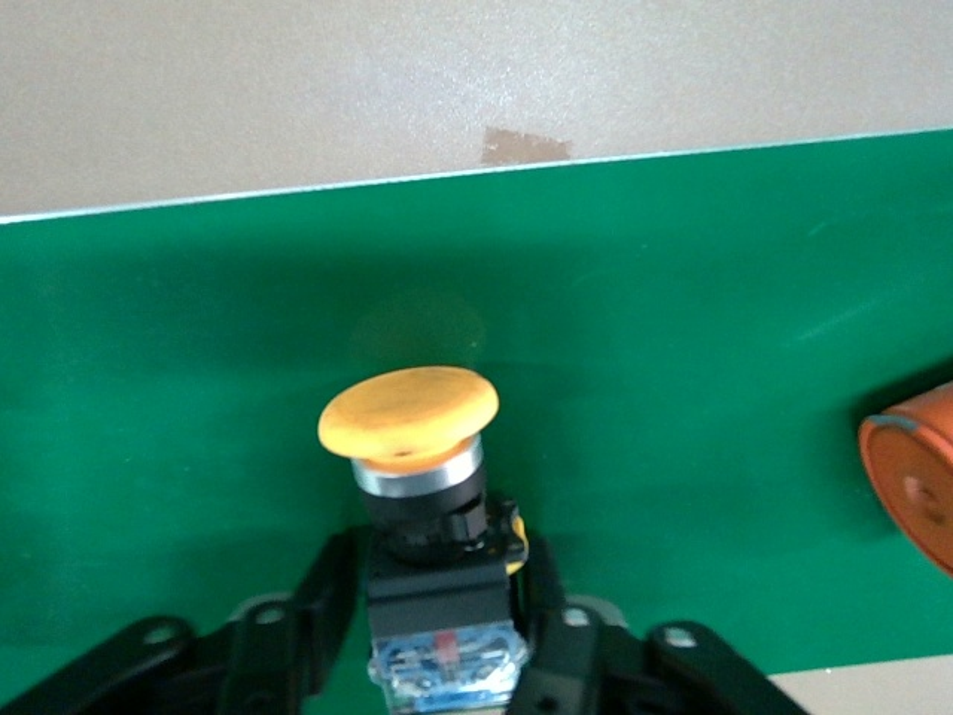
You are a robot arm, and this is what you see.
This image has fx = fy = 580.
### What length does the yellow button at (405, 420) have? A rough figure will do.
Approximately 0.04 m

### Find the depth of the yellow button at (405, 420). A rough figure will do.
Approximately 0.12 m

